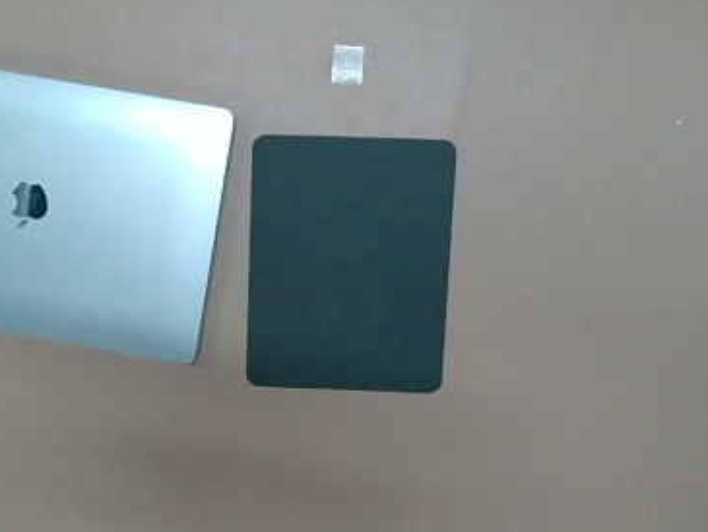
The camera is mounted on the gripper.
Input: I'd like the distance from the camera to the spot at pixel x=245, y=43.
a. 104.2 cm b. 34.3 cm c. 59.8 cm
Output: c
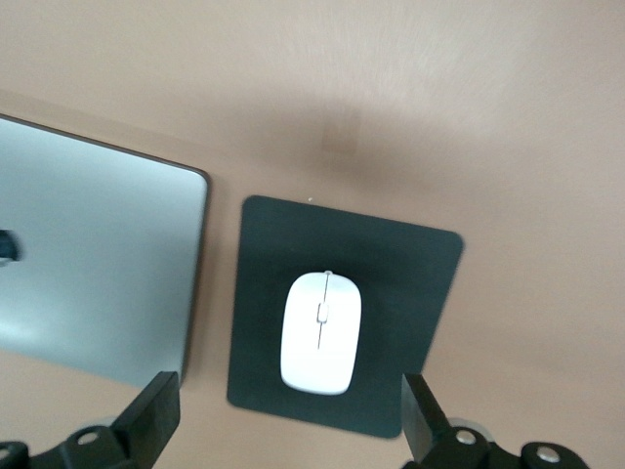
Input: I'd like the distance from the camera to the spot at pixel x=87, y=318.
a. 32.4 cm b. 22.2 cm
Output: a
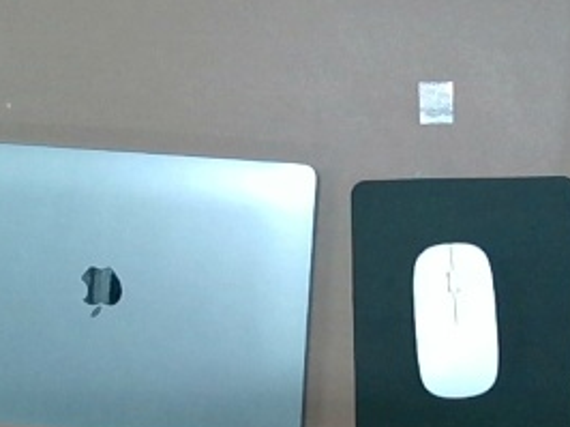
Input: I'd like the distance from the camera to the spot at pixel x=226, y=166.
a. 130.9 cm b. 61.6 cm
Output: b
